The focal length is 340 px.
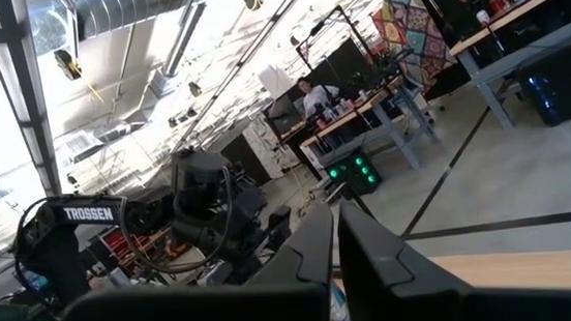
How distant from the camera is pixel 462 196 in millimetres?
2338

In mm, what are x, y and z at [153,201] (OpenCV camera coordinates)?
(-183, 57, 476)

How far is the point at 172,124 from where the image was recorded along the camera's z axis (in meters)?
4.654

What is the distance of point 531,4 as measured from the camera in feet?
7.598

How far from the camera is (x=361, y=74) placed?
386.1 centimetres

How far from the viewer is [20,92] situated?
7.496ft

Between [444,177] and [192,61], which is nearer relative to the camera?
[444,177]

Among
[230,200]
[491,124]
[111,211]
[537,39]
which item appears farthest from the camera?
[491,124]

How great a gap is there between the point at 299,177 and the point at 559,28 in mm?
3202

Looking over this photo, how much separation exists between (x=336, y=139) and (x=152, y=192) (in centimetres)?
358.2

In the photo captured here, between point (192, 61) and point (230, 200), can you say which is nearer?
point (230, 200)

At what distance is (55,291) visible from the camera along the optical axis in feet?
1.936

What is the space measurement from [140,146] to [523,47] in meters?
4.336

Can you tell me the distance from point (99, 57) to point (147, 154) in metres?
1.486

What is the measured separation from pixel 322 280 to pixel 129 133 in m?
4.855

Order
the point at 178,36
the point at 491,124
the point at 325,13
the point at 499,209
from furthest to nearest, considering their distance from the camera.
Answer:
the point at 325,13
the point at 178,36
the point at 491,124
the point at 499,209

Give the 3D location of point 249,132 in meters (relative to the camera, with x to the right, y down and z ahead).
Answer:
(-0.494, -0.397, 4.768)

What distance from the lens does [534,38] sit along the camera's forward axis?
8.278 ft

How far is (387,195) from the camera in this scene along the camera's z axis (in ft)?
10.882

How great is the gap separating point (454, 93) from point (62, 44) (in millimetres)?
4673

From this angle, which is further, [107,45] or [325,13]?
[325,13]

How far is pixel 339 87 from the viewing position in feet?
12.680

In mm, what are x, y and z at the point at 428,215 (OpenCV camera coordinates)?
(1060, 410, 2421)
